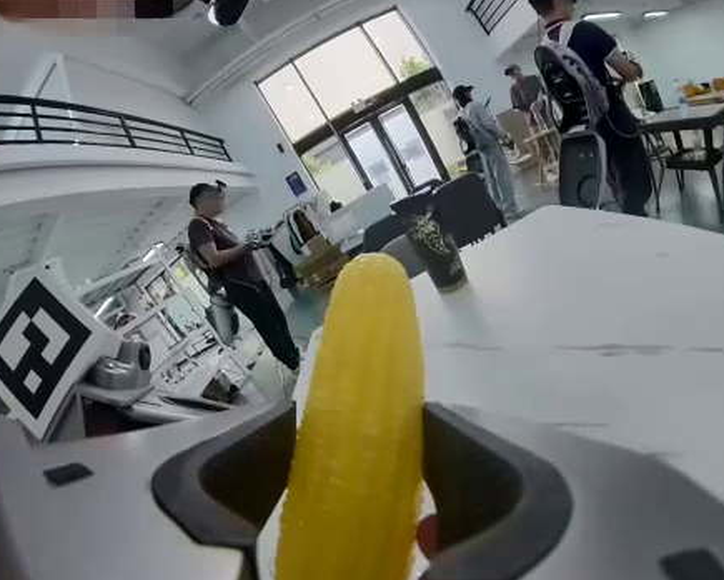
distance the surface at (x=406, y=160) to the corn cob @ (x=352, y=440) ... 5.49 m
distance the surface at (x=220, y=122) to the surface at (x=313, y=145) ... 2.12 m
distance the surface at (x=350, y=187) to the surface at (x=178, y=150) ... 3.18 m
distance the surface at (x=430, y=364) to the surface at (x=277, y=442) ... 0.28 m
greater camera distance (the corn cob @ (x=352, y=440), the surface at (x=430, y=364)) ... the surface at (x=430, y=364)
